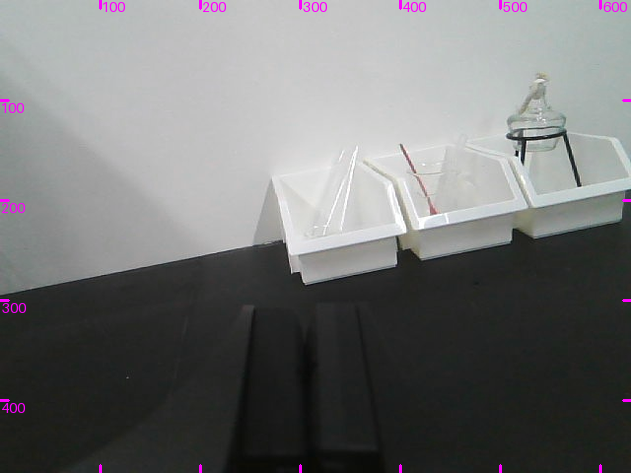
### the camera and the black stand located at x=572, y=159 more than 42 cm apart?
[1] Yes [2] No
1

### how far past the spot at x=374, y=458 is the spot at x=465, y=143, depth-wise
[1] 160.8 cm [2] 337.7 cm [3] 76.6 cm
3

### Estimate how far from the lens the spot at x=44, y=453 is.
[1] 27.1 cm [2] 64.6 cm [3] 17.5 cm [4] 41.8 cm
4

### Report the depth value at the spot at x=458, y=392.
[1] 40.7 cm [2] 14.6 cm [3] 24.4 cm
1

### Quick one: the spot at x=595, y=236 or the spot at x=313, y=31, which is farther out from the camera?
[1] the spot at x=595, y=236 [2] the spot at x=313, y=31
2

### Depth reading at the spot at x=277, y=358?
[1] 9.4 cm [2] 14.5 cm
1

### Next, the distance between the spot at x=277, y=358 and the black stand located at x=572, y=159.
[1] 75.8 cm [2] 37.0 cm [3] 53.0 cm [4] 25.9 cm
1

